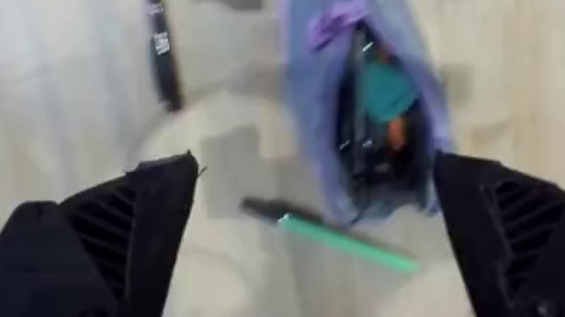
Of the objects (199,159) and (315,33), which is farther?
(199,159)

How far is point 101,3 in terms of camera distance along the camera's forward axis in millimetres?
376

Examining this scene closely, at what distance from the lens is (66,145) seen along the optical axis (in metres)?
0.401

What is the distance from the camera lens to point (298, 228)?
1.316 ft

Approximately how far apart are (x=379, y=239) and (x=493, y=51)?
168 mm

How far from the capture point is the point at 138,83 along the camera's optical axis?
388mm

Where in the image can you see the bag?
[352,80]

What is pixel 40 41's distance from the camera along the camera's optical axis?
38.4 cm

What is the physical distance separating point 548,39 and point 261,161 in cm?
23.4

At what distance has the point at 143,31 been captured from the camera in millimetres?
380

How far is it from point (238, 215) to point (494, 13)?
0.245 metres

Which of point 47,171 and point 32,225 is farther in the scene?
point 47,171

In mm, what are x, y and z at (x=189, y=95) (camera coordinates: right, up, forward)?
(-68, 47, 390)

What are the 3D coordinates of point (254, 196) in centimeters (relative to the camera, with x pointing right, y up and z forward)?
(-2.2, -2.9, 40.6)

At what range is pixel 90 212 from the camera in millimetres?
152

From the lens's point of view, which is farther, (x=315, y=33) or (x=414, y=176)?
(x=414, y=176)

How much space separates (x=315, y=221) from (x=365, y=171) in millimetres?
68

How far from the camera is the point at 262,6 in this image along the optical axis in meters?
0.373
